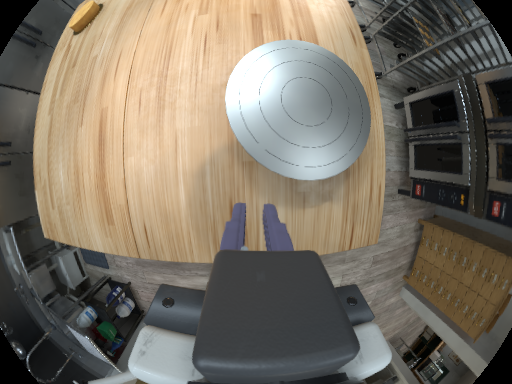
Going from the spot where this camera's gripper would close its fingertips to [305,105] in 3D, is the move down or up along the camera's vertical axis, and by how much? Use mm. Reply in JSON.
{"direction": "up", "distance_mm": 176}

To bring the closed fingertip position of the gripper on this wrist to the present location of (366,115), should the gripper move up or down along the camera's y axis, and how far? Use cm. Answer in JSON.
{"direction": "up", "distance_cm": 17.8}

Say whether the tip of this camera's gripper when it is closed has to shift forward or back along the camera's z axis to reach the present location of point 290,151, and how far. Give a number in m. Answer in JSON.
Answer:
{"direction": "forward", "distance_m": 0.127}

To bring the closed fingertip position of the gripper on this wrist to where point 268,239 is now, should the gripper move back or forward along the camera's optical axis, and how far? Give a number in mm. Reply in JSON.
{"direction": "back", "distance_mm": 51}

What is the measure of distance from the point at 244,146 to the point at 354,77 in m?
0.286

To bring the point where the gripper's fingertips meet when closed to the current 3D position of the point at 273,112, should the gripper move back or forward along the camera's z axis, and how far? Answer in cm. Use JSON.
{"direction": "forward", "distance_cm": 11.5}

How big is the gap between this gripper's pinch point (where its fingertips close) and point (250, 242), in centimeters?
29.4

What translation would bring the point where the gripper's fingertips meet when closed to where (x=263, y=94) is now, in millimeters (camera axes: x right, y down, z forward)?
(15, -191, 109)

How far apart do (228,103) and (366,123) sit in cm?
27.8

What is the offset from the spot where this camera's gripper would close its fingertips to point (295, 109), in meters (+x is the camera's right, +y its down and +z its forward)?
(0.072, -0.166, 0.116)

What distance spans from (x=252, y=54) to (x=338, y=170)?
27.9 cm

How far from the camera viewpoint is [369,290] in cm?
159.2

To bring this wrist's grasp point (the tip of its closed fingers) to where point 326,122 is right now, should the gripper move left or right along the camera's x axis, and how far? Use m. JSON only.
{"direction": "right", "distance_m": 0.133}

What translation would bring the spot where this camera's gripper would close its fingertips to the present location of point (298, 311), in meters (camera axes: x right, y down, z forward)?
(0.010, 0.006, -0.139)

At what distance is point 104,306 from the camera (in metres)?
1.394

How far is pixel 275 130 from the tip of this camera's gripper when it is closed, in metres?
0.177

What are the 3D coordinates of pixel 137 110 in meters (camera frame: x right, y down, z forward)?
(-0.328, -0.225, 0.368)

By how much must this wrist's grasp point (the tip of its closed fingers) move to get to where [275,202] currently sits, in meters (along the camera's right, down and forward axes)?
(0.049, 0.007, 0.259)

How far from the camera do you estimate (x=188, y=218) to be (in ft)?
1.382

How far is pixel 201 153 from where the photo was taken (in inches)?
15.70
